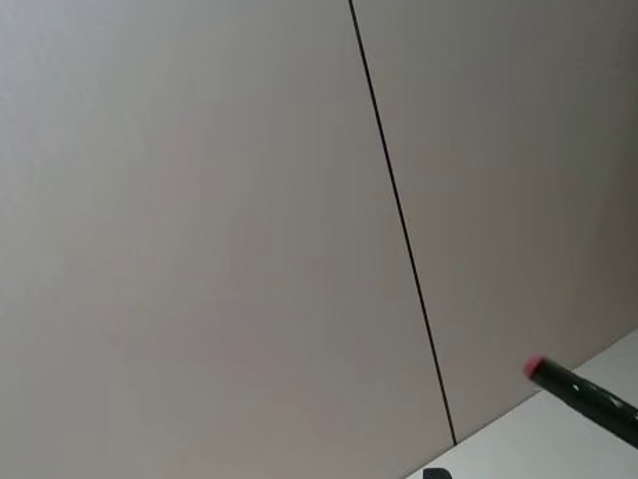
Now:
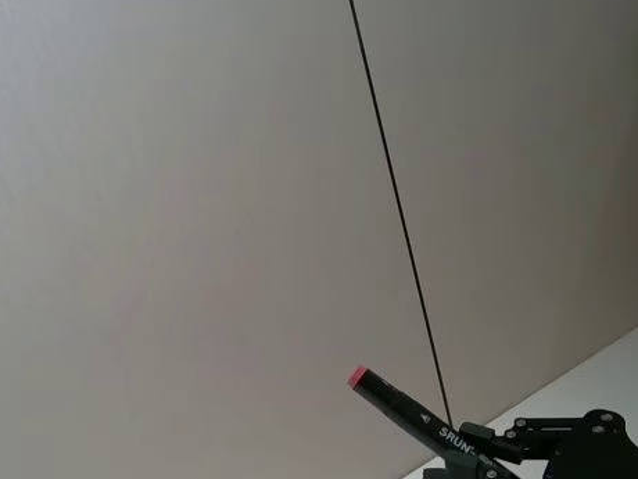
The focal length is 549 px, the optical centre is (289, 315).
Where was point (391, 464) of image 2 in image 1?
[392, 465]
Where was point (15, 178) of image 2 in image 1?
[16, 179]
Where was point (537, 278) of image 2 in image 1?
[537, 279]
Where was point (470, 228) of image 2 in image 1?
[470, 229]
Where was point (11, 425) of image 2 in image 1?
[12, 426]
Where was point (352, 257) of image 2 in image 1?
[352, 258]
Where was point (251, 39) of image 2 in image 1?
[251, 41]
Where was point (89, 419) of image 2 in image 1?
[90, 420]
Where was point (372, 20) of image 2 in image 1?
[371, 22]
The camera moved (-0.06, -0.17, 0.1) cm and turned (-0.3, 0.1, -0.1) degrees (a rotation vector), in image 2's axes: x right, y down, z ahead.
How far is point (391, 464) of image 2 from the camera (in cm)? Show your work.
Same point in image 1: (392, 465)
Lens distortion: small
Without the rotation = (392, 465) rotated by (0.3, -0.1, 0.1) degrees = (391, 462)
Shift in y = 462 - 464 = -2 px, too small to triangulate
Depth by eye ≈ 57.9 cm
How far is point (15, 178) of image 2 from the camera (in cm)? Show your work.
Same point in image 1: (16, 179)
Lens distortion: small
Without the rotation = (16, 179) rotated by (0.3, -0.1, 0.1) degrees = (15, 175)
Shift in y = 175 - 178 = -3 px, too small to triangulate
Depth by eye ≈ 39.0 cm
